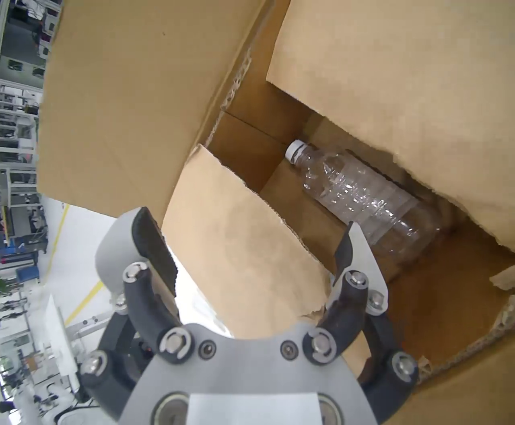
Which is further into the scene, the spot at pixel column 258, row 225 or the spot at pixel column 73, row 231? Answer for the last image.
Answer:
the spot at pixel column 73, row 231
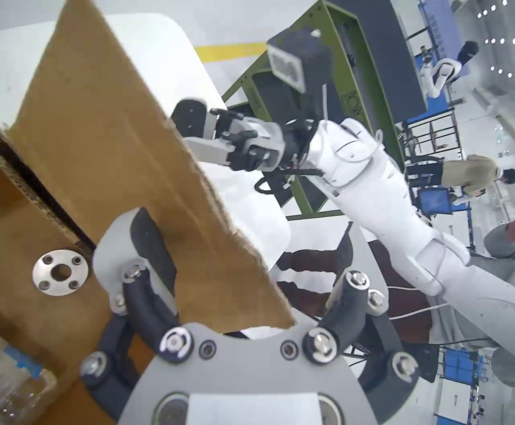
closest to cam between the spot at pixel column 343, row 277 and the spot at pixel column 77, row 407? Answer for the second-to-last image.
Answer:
the spot at pixel column 343, row 277
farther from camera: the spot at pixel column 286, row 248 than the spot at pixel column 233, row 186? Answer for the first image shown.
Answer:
no
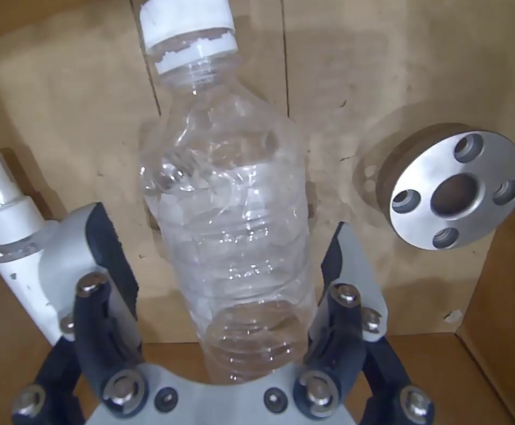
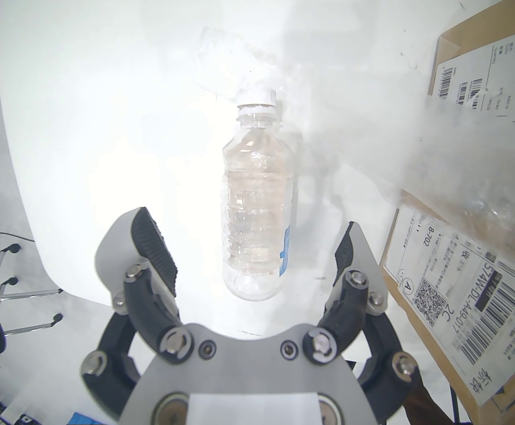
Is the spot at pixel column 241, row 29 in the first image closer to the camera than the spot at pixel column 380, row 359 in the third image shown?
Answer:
no
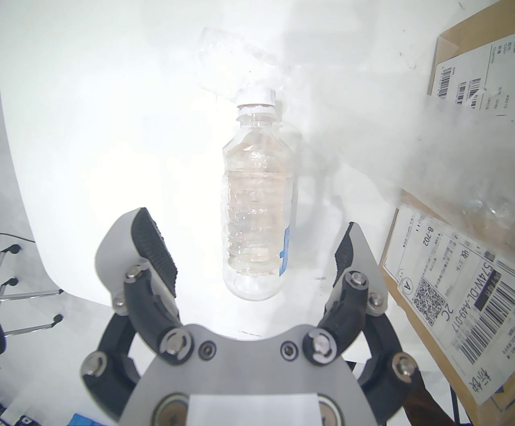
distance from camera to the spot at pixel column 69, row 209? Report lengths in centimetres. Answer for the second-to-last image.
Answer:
roughly 25.0 cm
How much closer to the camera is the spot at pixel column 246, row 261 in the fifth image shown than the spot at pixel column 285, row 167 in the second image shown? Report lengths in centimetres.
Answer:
9.5 cm
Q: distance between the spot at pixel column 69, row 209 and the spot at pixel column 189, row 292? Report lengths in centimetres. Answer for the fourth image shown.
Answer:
roughly 20.1 cm
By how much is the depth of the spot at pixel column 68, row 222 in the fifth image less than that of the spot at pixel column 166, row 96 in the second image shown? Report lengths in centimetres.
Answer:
10.0 cm
